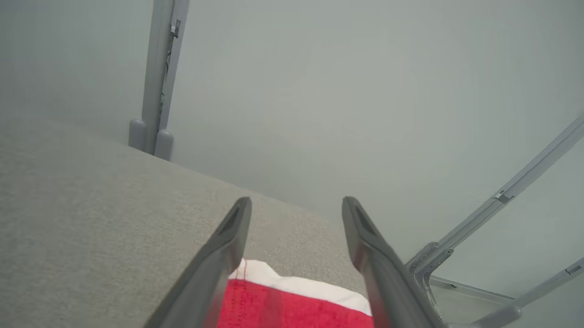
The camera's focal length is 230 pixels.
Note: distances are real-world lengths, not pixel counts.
[INFO] point (50, 273) distance from point (80, 278): 2 cm
[INFO] nearer the camera, point (384, 88) or point (110, 286): point (110, 286)
[INFO] depth order point (80, 278) vs point (346, 91) - farther: point (346, 91)
[INFO] point (132, 250) camera distance: 20 cm
[INFO] spatial distance point (132, 250) to point (110, 286): 4 cm
